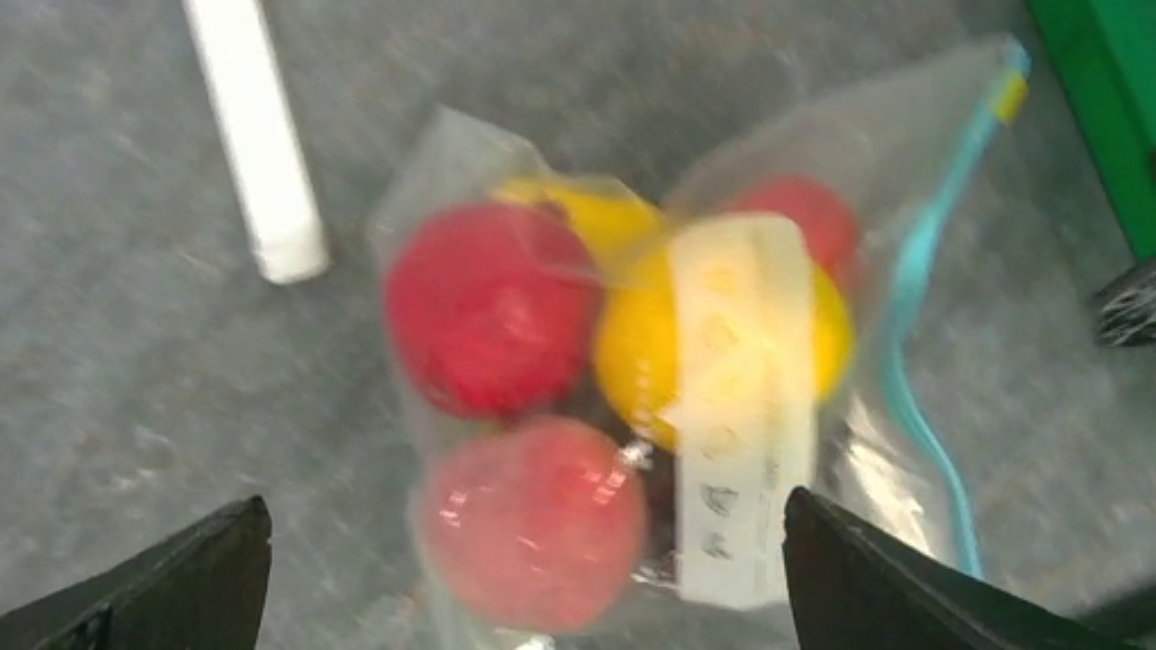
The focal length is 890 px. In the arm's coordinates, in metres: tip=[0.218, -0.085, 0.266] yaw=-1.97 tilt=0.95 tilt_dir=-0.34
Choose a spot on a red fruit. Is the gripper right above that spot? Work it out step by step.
Red fruit: pixel (493, 293)
Going straight down, the gripper lands at: (559, 494)
Gap right in the image ≈ -0.021 m
Gap up in the image ≈ 0.063 m
Image right, in the arm's axes = (cos(yaw), sin(yaw)) = (cos(-1.97), sin(-1.97)) = (-0.389, -0.921)
Image up, in the arm's axes = (-sin(yaw), cos(yaw)) = (0.921, -0.389)
Move = gap right × image right + gap up × image up = -0.021 × (-0.389, -0.921) + 0.063 × (0.921, -0.389) = (0.066, -0.005) m
Goal = tip + move = (0.218, -0.085) + (0.066, -0.005) = (0.284, -0.090) m
Distance to move = √(0.066² + (-0.005)²) = 0.066 m
Lined up (within 0.02 m)? 0.066 ≥ 0.02, so no
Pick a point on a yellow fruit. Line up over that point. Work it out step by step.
Yellow fruit: pixel (635, 349)
Going straight down, the gripper lands at: (559, 494)
Gap right in the image ≈ 0.023 m
Gap up in the image ≈ 0.043 m
Image right, in the arm's axes = (cos(yaw), sin(yaw)) = (cos(-1.97), sin(-1.97)) = (-0.389, -0.921)
Image up, in the arm's axes = (-sin(yaw), cos(yaw)) = (0.921, -0.389)
Move = gap right × image right + gap up × image up = 0.023 × (-0.389, -0.921) + 0.043 × (0.921, -0.389) = (0.031, -0.038) m
Goal = tip + move = (0.218, -0.085) + (0.031, -0.038) = (0.249, -0.123) m
Distance to move = √(0.031² + (-0.038)²) = 0.049 m
Lined up before the move (within 0.02 m)? 0.049 ≥ 0.02, so no
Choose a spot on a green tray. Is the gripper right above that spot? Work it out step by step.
Green tray: pixel (1118, 14)
Going straight down, the gripper lands at: (559, 494)
Gap right in the image ≈ 0.212 m
Gap up in the image ≈ 0.182 m
Image right, in the arm's axes = (cos(yaw), sin(yaw)) = (cos(-1.97), sin(-1.97)) = (-0.389, -0.921)
Image up, in the arm's axes = (-sin(yaw), cos(yaw)) = (0.921, -0.389)
Move = gap right × image right + gap up × image up = 0.212 × (-0.389, -0.921) + 0.182 × (0.921, -0.389) = (0.085, -0.266) m
Goal = tip + move = (0.218, -0.085) + (0.085, -0.266) = (0.303, -0.351) m
Distance to move = √(0.085² + (-0.266)²) = 0.279 m
Lined up (within 0.02 m)? 0.279 ≥ 0.02, so no
